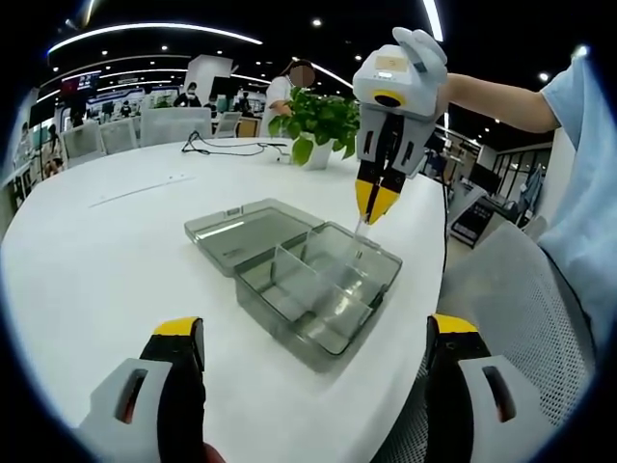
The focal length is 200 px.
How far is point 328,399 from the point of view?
0.122 metres

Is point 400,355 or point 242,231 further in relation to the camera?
point 242,231

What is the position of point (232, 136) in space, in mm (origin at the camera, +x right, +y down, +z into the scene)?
(-1238, -1436, 2706)

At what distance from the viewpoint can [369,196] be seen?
0.691 ft

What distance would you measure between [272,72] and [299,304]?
231.07 inches

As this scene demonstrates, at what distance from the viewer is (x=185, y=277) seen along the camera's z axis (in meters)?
0.194

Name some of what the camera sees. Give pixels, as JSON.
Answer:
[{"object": "clear divider", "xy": [360, 229]}]

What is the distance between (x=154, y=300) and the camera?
15.4 centimetres

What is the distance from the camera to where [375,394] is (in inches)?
5.06

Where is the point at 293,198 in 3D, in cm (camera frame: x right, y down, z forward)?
(-4.5, -7.2, 45.0)

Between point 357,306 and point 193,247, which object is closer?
point 357,306

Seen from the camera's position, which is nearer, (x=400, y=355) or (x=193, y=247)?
(x=400, y=355)

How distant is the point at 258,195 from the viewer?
1.388 ft

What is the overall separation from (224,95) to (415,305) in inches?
163.25

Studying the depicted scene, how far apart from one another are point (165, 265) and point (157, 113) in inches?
40.48

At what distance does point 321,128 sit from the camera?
613 millimetres

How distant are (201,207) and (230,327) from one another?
247mm

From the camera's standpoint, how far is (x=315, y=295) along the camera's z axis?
19.3 cm
